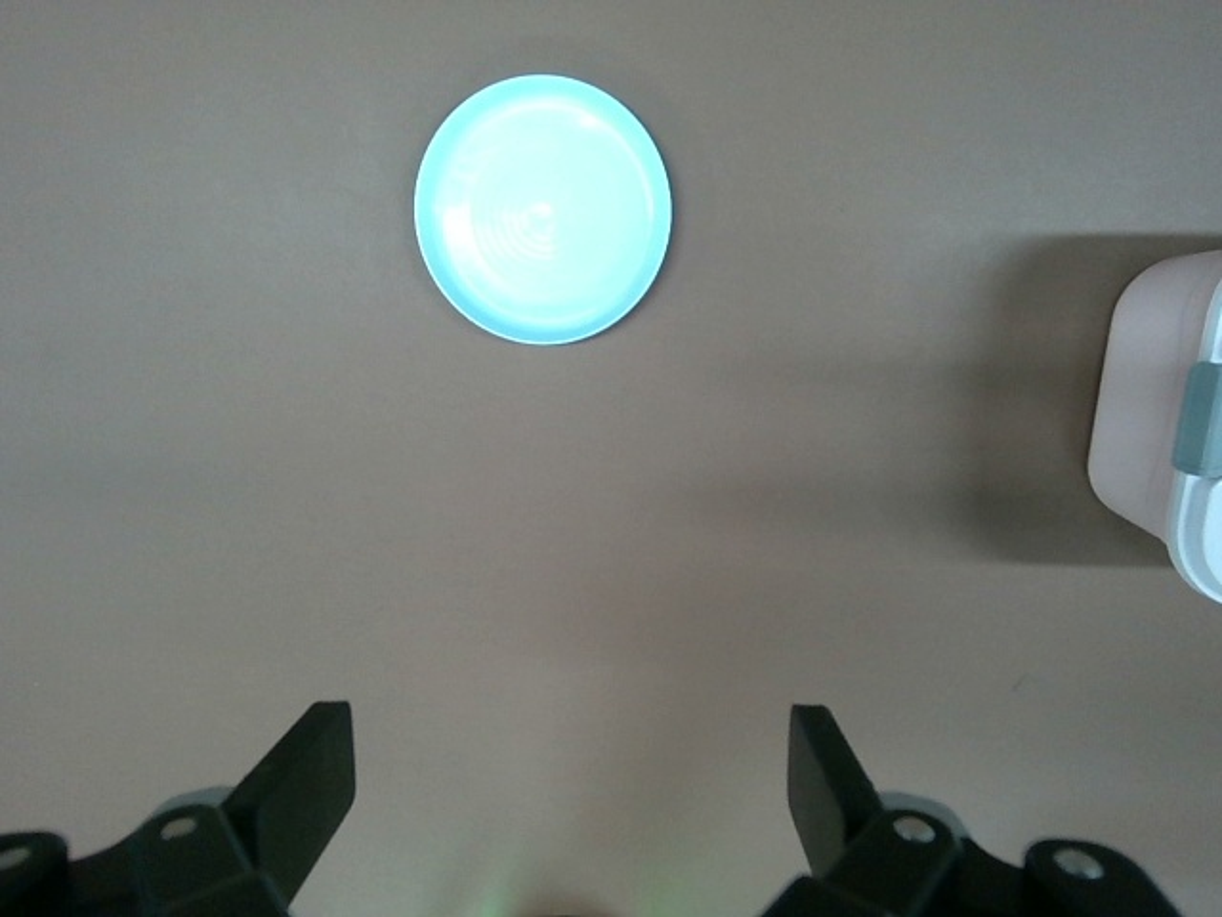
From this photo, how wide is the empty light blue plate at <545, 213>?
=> 18.7 cm
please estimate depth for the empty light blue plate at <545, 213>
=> 54.4 cm
